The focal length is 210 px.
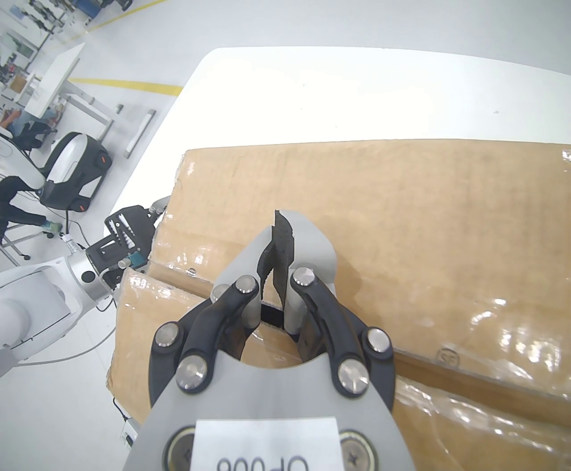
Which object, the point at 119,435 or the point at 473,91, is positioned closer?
the point at 473,91

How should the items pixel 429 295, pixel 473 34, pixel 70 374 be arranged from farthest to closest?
pixel 70 374
pixel 473 34
pixel 429 295

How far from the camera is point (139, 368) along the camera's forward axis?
15.0 centimetres

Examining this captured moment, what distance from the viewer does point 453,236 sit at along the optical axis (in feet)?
0.351

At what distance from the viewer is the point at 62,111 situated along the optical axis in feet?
9.248

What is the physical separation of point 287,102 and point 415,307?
1.281ft

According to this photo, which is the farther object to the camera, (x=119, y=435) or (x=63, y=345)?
(x=63, y=345)

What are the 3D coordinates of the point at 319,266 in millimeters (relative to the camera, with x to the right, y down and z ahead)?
(17, 17, 93)

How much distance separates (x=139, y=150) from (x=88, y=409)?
5.915 ft

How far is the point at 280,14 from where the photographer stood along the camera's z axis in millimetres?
1404

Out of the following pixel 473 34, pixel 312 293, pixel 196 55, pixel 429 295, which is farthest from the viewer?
pixel 196 55

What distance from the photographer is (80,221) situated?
179.2 cm

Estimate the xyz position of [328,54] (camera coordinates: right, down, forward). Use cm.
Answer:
(8.7, -31.4, 37.3)

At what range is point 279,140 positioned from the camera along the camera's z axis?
37.1cm

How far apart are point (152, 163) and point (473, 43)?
54.82 inches

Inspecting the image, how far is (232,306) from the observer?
0.254 feet

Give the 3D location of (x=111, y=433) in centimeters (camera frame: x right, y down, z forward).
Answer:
(-94.1, 115.5, 106.5)

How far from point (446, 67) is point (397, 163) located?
0.953 ft

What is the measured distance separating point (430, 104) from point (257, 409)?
37.6 cm

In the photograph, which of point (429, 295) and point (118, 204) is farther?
point (118, 204)

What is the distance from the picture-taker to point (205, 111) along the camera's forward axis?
48.5 centimetres

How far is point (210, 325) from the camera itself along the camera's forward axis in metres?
0.070

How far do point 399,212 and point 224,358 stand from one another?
0.116 meters
